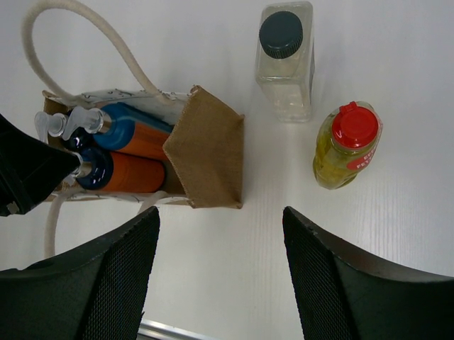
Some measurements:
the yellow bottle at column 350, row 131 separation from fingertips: 10 centimetres.
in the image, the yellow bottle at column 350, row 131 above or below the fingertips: Above.
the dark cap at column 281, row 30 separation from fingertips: 17 centimetres.
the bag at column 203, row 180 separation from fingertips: 18 centimetres.
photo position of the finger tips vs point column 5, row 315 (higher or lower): Higher.
